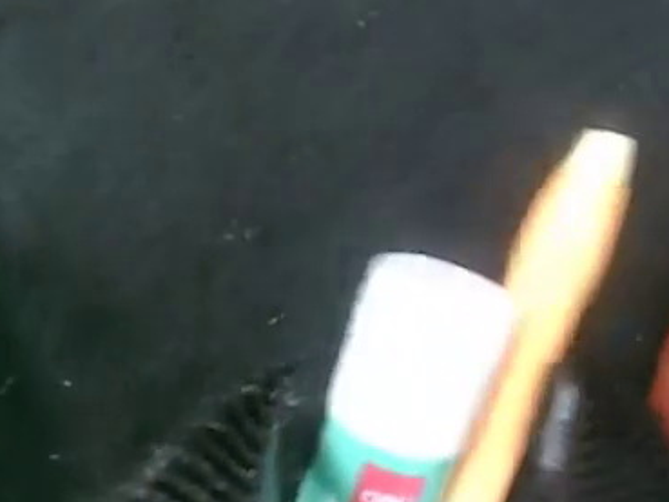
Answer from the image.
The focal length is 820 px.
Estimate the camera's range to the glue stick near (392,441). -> Somewhere near 11.1 centimetres.
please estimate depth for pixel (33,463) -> It's roughly 13.9 centimetres from the lens.
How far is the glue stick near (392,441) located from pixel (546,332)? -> 2.7 centimetres
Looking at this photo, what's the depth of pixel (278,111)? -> Roughly 11.3 centimetres from the viewpoint.
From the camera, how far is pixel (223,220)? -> Looks like 11.9 centimetres.
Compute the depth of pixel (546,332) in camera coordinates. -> Maybe 11.5 centimetres.
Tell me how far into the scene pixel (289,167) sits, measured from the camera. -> 11.5 centimetres.
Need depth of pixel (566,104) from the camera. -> It's roughly 10.8 centimetres from the lens.
